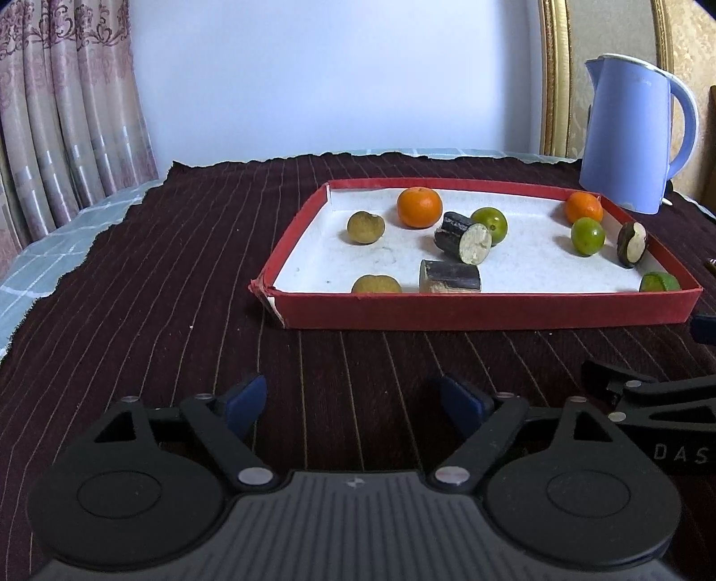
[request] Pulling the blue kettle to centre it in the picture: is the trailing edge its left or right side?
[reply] right
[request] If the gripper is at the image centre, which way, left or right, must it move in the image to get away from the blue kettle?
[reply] left
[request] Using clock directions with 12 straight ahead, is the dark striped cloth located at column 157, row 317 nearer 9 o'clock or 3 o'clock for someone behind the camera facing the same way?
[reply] 9 o'clock
